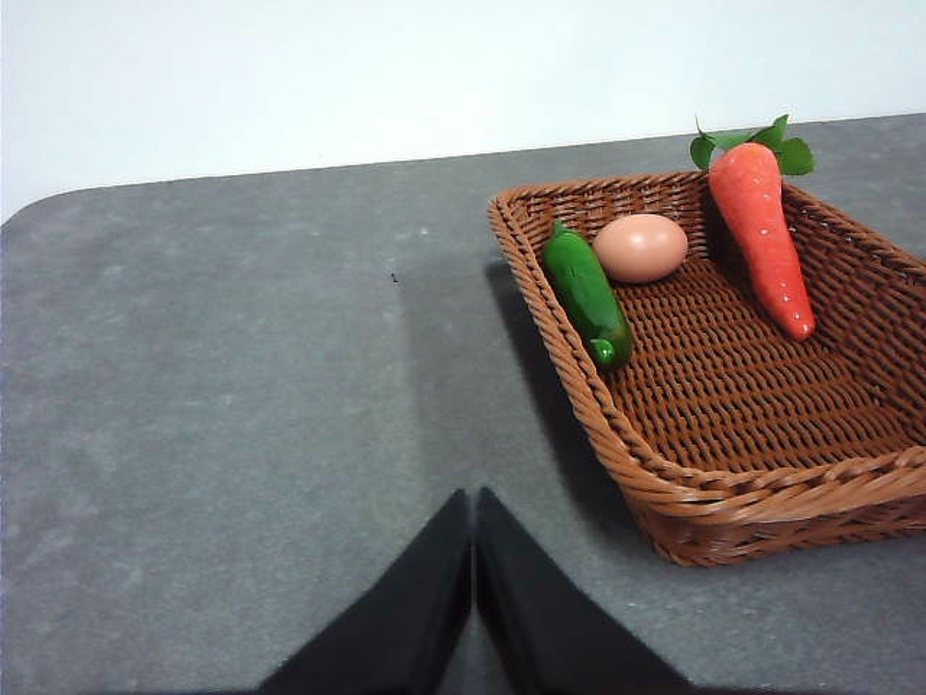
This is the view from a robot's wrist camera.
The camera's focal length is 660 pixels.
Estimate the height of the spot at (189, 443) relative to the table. approx. 0.0 centimeters
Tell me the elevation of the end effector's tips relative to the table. approx. 12.2 centimeters
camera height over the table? approx. 21.4 centimeters
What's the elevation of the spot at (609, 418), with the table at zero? approx. 6.5 centimeters
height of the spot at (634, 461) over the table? approx. 6.6 centimeters
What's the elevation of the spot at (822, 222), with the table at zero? approx. 6.0 centimeters
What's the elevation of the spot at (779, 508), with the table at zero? approx. 6.2 centimeters
